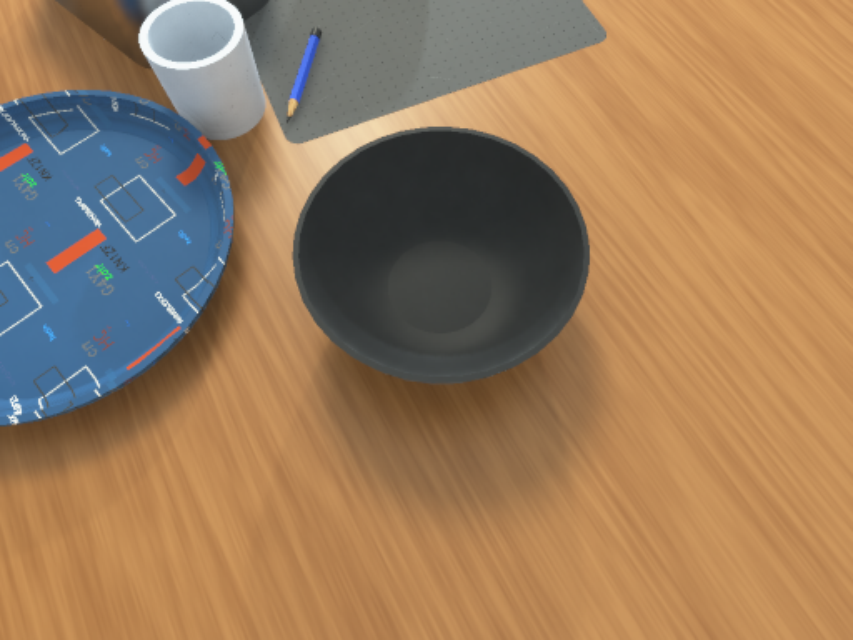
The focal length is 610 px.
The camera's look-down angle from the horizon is 66 deg.
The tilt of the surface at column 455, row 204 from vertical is 47 deg.
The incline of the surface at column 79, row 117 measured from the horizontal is 37 deg.
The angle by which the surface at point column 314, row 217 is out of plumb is 19 deg.
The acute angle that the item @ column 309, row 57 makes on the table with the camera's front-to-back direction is 10 deg.
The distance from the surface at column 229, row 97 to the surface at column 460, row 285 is 183 mm.
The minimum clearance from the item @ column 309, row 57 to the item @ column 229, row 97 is 16 mm.
